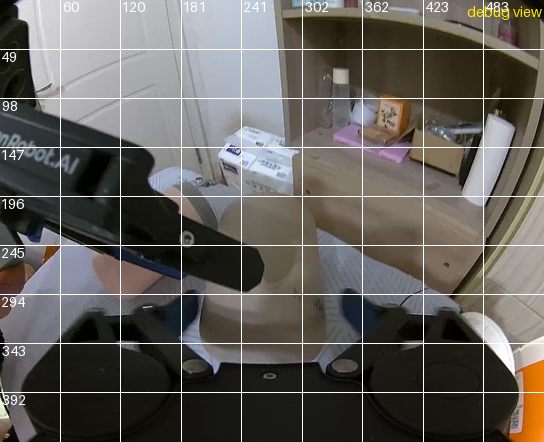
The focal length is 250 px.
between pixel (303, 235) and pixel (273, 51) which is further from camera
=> Pixel (273, 51) is farther.
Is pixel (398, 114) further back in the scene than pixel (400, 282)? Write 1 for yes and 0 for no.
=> 1
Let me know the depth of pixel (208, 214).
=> Depth: 0.210 m.
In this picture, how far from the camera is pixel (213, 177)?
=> Approximately 1.528 m.
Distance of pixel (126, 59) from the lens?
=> Roughly 0.793 m.
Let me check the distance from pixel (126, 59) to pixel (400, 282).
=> That's roughly 1.265 m.
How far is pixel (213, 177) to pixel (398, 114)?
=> They're about 1.224 m apart.
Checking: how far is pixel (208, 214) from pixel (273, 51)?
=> Approximately 0.884 m.
